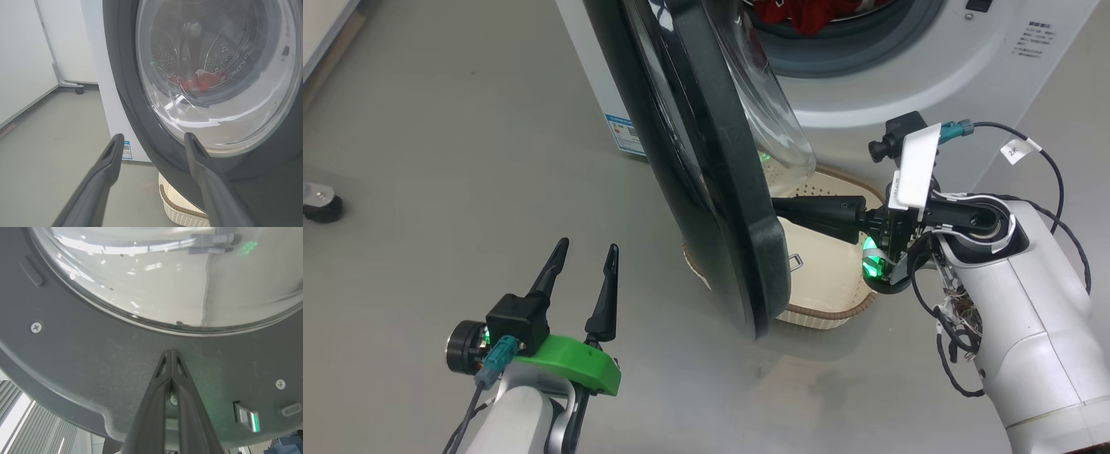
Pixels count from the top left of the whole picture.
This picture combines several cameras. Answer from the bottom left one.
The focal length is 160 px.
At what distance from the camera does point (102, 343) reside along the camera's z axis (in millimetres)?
130

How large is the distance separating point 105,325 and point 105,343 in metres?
0.017

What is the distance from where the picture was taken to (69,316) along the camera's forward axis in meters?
0.136

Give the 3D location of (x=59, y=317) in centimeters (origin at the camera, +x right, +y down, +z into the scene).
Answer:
(-7.7, -1.9, 13.6)

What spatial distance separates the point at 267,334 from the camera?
13.0cm

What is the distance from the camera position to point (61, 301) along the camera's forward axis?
140 millimetres

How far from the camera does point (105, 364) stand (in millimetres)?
125

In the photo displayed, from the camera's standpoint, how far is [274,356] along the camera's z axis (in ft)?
0.403

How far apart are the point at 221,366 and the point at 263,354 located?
0.040 metres

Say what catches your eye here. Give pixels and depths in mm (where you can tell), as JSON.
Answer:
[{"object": "metal latch", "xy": [246, 419]}, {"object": "clear glass bowl", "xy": [166, 283]}, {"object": "washing machine door", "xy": [84, 353], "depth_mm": 127}]

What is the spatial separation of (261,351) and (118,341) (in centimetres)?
12.4

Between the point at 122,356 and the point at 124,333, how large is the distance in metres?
0.020

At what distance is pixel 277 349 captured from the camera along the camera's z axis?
0.124m

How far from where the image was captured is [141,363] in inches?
4.94

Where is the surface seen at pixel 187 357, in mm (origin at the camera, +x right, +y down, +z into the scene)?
(30, 14, 125)
